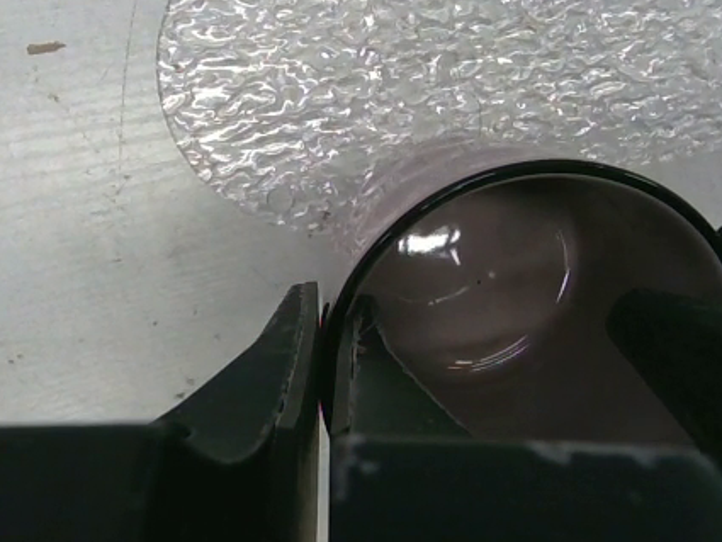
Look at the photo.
what's the real distance the spot at pixel <614, 155> to the spot at pixel <612, 175>
=> 14.6 cm
How long would a straight line from the spot at pixel <16, 291> to the spot at pixel <539, 29> be?
=> 21.5 cm
Give me the difference in range between the spot at pixel <16, 291> and the spot at pixel <612, 175>, the first being farther.
=> 10.4 cm
Distance of the spot at pixel <614, 155> from the lens?
=> 26.3 cm
From this vantage point, how far off is the spot at pixel <539, 29>?
=> 25.0 cm
Quick sanity check: the spot at pixel <199, 327> more than 15 cm out from the camera?
=> Yes
